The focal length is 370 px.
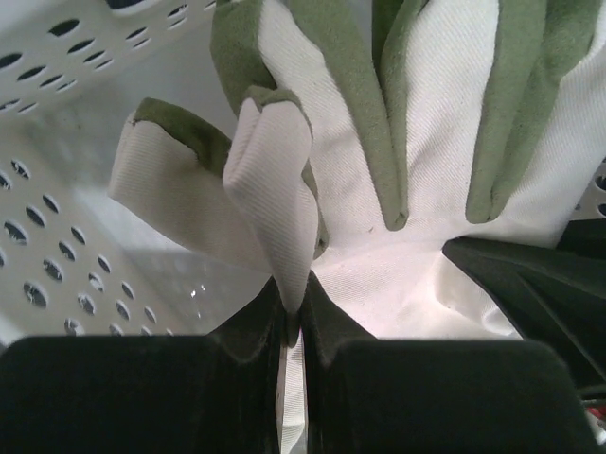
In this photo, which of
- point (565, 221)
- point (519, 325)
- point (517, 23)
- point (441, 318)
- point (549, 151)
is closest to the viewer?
point (517, 23)

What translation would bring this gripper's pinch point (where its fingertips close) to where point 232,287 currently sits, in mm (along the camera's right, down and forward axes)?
(-32, 10, 41)

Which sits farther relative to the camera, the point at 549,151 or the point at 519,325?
the point at 519,325

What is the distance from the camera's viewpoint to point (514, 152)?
0.388 feet

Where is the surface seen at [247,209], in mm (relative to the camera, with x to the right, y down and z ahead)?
(-12, -5, 96)

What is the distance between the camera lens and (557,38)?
0.331 feet

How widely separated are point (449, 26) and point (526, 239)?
0.099 meters

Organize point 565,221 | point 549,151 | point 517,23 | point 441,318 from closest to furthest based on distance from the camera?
1. point 517,23
2. point 549,151
3. point 565,221
4. point 441,318

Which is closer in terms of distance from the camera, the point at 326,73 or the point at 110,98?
the point at 326,73

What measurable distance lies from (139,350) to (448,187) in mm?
119

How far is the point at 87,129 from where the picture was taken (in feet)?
0.485

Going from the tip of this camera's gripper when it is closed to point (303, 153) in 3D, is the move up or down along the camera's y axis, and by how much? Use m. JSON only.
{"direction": "up", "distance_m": 0.040}

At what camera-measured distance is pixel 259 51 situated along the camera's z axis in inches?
3.81

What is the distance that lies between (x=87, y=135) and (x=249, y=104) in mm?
89

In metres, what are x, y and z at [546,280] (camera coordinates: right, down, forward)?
(0.098, 0.019, 0.143)

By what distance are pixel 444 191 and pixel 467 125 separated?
0.98 inches

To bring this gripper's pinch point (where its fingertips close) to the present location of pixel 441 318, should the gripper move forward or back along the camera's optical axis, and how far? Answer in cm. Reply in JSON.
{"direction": "forward", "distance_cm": 6.0}

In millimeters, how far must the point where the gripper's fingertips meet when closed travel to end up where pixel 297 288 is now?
36

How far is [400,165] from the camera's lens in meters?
0.120

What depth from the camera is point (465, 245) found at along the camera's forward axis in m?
0.168

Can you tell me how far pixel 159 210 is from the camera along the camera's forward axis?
0.378ft

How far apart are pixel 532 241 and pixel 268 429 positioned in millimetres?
138

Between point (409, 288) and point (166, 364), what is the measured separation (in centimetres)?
17.1

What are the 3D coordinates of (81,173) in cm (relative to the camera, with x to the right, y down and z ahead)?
(-8.8, -2.3, 15.2)

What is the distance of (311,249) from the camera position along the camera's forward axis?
4.73 inches

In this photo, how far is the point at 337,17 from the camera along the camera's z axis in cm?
9.2

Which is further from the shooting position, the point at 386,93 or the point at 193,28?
the point at 193,28
